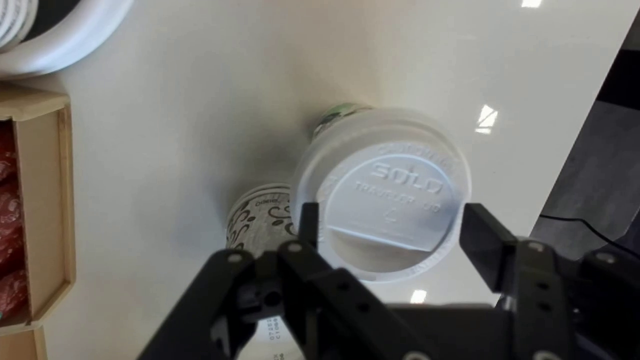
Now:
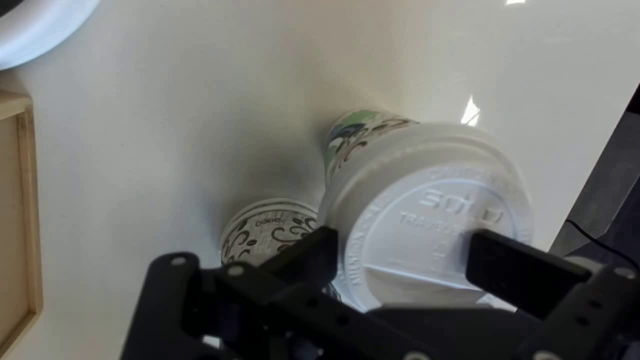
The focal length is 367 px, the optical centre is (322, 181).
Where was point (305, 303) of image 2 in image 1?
on the gripper
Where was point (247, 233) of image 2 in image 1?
[248, 211]
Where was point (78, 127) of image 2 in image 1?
[106, 121]
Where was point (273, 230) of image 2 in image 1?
[270, 208]
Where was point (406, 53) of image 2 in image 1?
[384, 54]
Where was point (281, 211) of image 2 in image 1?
[278, 193]
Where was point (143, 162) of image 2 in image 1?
[160, 151]
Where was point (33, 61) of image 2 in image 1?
[73, 65]
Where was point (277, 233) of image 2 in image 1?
[273, 211]
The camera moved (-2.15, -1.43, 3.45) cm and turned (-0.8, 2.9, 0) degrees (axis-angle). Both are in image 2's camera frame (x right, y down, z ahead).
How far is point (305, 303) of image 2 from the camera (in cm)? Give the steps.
Same point in image 1: it moves with the camera, so can't triangulate
Depth ≈ 9.0 cm
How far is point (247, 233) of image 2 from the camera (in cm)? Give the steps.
Same point in image 1: (248, 211)
Lens distortion: small
Without the rotation = (248, 211) rotated by (0.8, -2.9, 0) degrees = (229, 206)
Parallax in y = 206 - 233 = -27 px
Pixels from centre = 206 - 181 = 25 px
Depth = (focal length × move down - pixels from centre × move ahead) / parallax = (367 × (-1.43) - 25 × 3.45) / (-27) = (-524.81 - 86.25) / (-27) = -611.06 / (-27) = 22.6 cm
